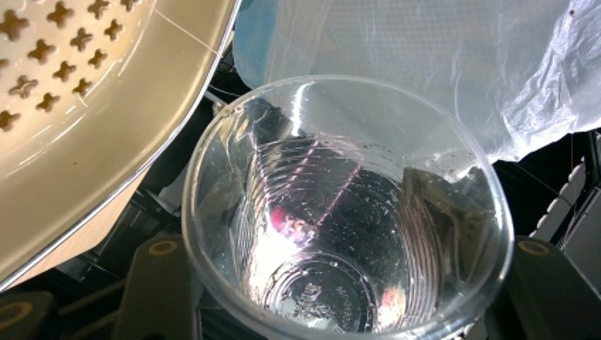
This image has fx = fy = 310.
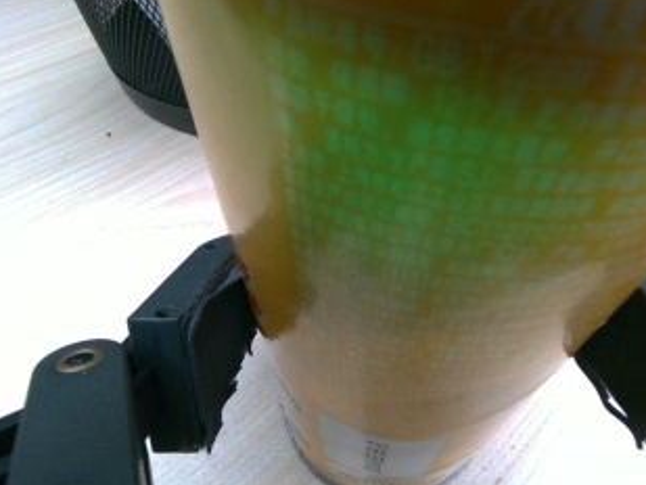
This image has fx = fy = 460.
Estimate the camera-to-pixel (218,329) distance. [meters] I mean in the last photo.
0.079 metres

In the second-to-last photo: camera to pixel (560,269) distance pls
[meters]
0.066 metres

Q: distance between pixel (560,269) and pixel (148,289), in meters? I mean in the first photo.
0.086 metres

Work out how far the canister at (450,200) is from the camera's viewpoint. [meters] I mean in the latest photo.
0.039 metres

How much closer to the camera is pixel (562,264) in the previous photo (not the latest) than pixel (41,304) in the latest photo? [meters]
0.123 metres

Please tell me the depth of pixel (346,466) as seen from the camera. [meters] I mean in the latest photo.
0.095 metres

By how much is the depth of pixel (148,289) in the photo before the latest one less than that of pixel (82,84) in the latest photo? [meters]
0.217 metres

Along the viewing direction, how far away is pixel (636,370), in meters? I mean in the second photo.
0.071 metres

